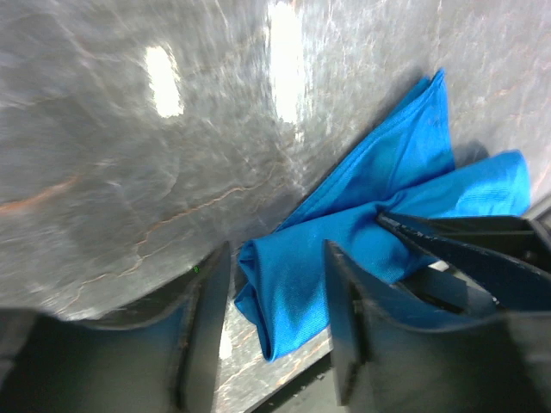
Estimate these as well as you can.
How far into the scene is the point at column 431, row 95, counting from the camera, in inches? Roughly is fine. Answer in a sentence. The range from the camera to the point at column 431, row 95 is 8 inches.
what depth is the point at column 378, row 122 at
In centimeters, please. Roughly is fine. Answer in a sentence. From the lens, the point at column 378, row 122 is about 18 centimeters away.
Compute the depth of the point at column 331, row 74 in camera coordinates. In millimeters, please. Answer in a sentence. Looking through the camera, the point at column 331, row 74 is about 152 millimeters away.
